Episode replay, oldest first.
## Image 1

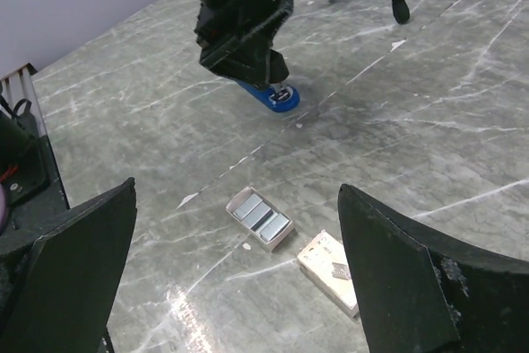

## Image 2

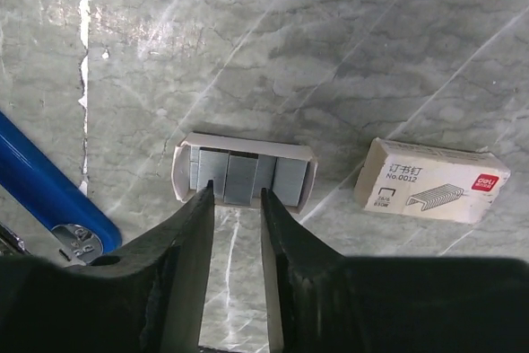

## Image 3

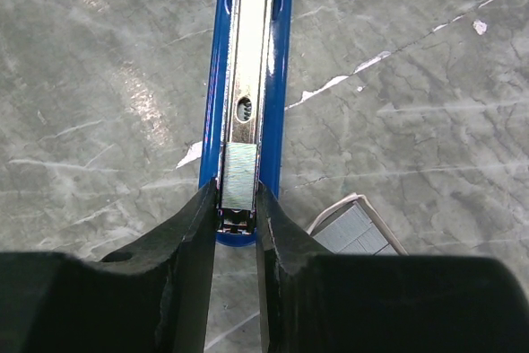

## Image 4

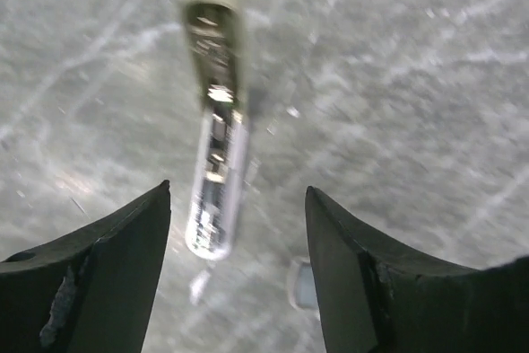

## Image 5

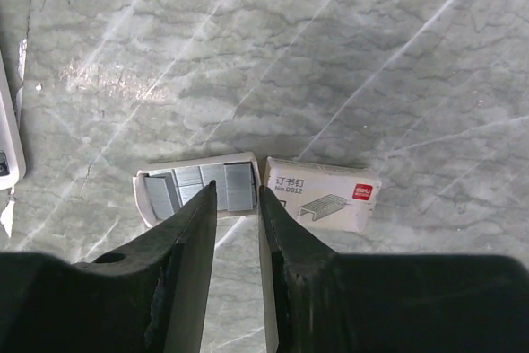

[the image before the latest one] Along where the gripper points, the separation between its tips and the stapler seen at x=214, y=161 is 59 millimeters.
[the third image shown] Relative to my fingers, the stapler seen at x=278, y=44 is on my right.
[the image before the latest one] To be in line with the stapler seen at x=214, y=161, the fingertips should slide 17 millimeters left.
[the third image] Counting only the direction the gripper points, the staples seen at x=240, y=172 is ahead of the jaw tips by 5 millimeters.
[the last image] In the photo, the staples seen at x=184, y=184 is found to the left of the gripper.
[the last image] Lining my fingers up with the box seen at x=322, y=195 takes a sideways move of 41 millimeters right.
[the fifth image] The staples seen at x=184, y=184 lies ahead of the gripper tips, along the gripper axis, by 19 millimeters.
